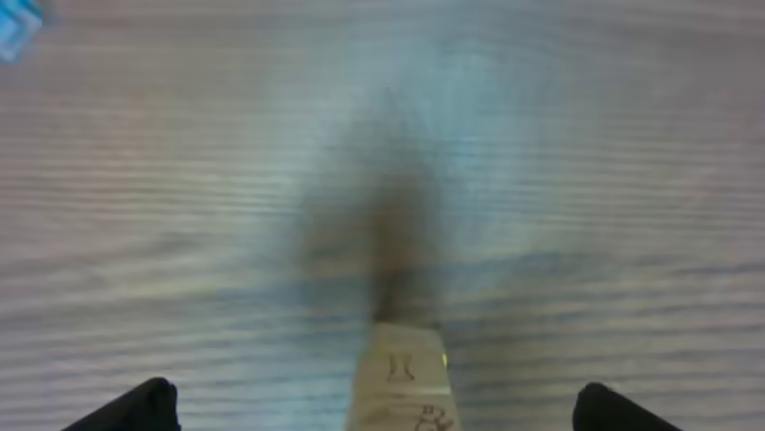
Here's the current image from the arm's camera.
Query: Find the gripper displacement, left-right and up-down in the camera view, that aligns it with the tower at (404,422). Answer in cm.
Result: right by 0.5 cm, down by 2.0 cm
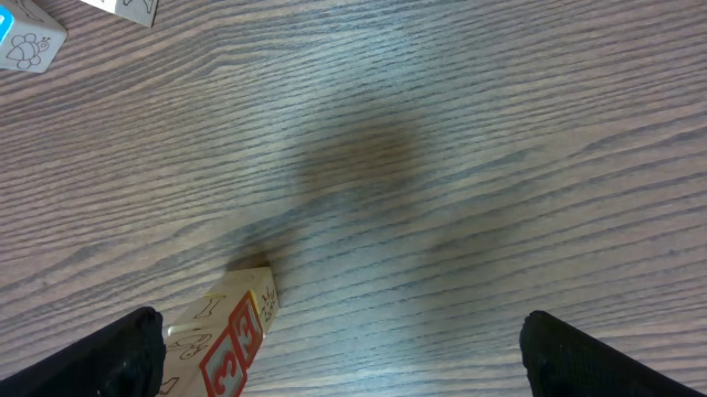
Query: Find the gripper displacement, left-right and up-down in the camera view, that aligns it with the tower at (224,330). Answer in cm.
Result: left by 5.5 cm, down by 4.6 cm
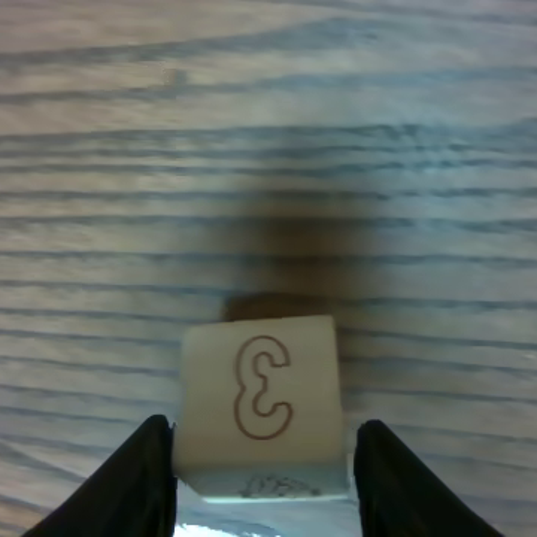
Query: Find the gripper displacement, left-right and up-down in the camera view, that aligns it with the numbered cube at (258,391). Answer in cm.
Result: left by 0.3 cm, up by 1.7 cm
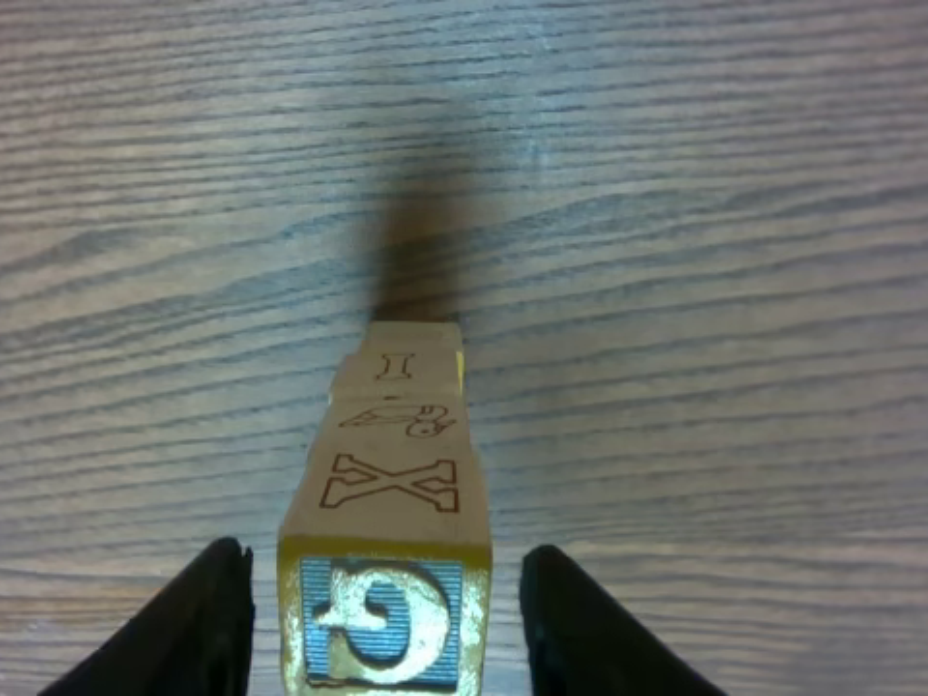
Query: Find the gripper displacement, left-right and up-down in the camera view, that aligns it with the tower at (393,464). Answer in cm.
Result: left by 0.1 cm, up by 0.9 cm
